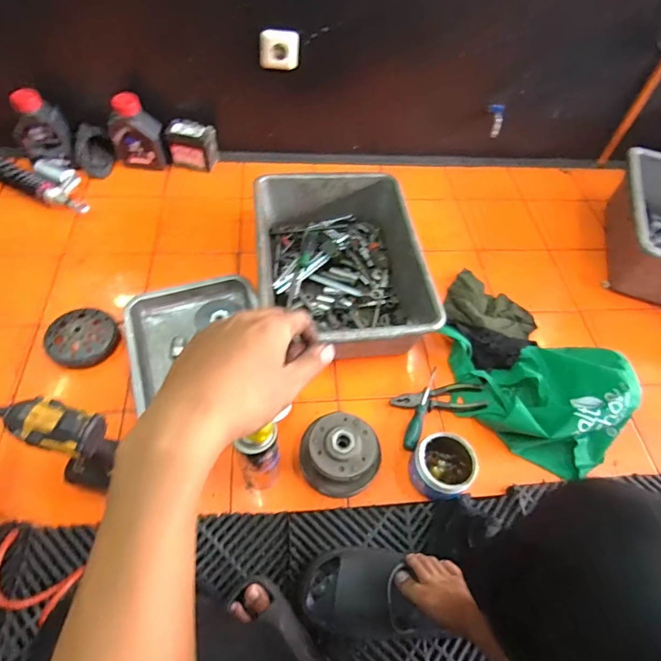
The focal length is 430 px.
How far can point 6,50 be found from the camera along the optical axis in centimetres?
106.9

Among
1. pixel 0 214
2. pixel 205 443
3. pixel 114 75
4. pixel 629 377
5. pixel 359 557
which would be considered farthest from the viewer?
pixel 114 75

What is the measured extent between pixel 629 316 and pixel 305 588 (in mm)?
961

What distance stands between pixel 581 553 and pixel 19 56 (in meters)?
1.491

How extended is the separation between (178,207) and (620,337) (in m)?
1.174

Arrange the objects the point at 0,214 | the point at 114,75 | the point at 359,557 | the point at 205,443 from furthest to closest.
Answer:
the point at 114,75 → the point at 0,214 → the point at 359,557 → the point at 205,443

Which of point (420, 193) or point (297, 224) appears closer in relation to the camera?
point (297, 224)

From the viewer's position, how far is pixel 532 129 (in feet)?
4.185

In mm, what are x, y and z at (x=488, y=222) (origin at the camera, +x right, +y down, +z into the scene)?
(438, -298, 1187)

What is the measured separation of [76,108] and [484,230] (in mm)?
1182

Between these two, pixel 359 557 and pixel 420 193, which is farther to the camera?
pixel 420 193

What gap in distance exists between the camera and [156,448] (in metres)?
0.228

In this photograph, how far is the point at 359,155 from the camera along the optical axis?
1.306 meters

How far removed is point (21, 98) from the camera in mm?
1030

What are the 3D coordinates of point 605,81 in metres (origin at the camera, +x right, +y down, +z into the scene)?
(0.751, -0.680, 1.168)

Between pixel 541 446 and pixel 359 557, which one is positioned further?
pixel 541 446

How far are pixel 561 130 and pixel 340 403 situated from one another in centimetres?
107.5

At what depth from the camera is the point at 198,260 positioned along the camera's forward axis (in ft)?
3.430

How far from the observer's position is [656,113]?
1.298m

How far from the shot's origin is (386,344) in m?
0.837

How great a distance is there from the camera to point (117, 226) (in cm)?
108.0

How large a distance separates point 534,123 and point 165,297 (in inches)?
45.18

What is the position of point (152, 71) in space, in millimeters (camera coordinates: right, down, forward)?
(-476, -691, 1154)
